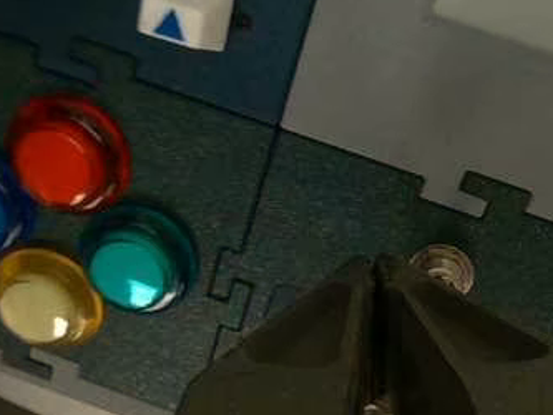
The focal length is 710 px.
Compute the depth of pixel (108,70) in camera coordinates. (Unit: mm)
180 mm
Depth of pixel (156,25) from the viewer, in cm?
16.2 cm
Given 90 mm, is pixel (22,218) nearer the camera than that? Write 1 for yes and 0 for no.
0
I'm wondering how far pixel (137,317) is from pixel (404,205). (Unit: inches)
3.4 in
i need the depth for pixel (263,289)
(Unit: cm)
19.7 cm
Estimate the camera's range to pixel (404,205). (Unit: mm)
174 mm
